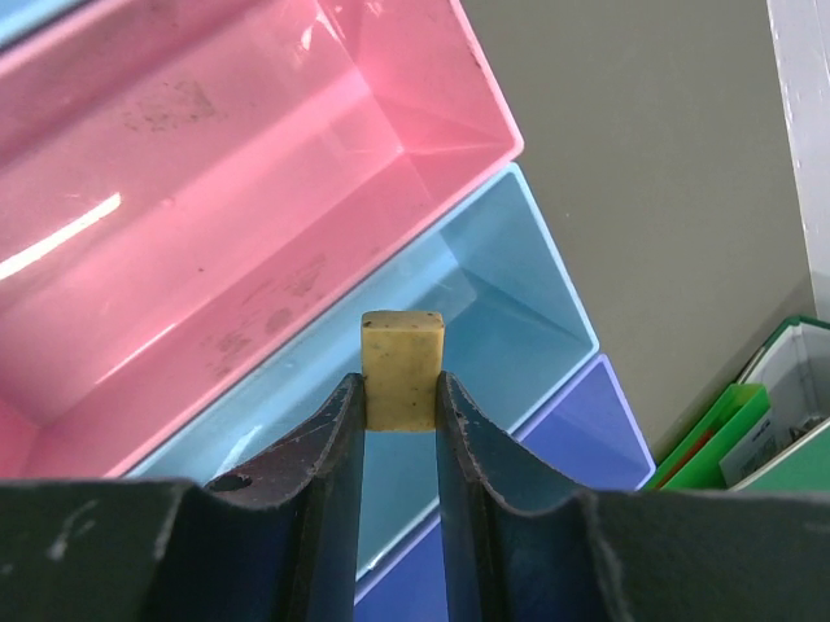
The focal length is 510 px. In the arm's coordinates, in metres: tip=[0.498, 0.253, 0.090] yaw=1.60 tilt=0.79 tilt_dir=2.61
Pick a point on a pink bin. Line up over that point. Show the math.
Pink bin: at (217, 161)
Where the gripper would land: (402, 384)
Gap right in the image ≈ -0.039 m
Gap up in the image ≈ 0.064 m
Image right, in the arm's axes = (cos(yaw), sin(yaw)) = (cos(1.60), sin(1.60)) = (-0.029, 1.000)
Image up, in the arm's axes = (-sin(yaw), cos(yaw)) = (-1.000, -0.029)
Move = gap right · image right + gap up · image up = -0.039 · (-0.029, 1.000) + 0.064 · (-1.000, -0.029) = (-0.063, -0.041) m
New position = tip + move = (0.498, 0.253) + (-0.063, -0.041) = (0.435, 0.212) m
Distance to move = √((-0.063)² + (-0.041)²) = 0.075 m
Already lined up (within 0.02 m)? 0.075 ≥ 0.02, so no
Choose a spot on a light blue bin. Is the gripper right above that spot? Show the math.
Light blue bin: at (485, 268)
Where the gripper would land: (402, 384)
Gap right in the image ≈ 0.055 m
Gap up in the image ≈ 0.026 m
Image right, in the arm's axes = (cos(yaw), sin(yaw)) = (cos(1.60), sin(1.60)) = (-0.029, 1.000)
Image up, in the arm's axes = (-sin(yaw), cos(yaw)) = (-1.000, -0.029)
Move = gap right · image right + gap up · image up = 0.055 · (-0.029, 1.000) + 0.026 · (-1.000, -0.029) = (-0.028, 0.054) m
New position = tip + move = (0.498, 0.253) + (-0.028, 0.054) = (0.470, 0.307) m
Distance to move = √((-0.028)² + 0.054²) = 0.061 m
Lined up (within 0.02 m)? 0.061 ≥ 0.02, so no
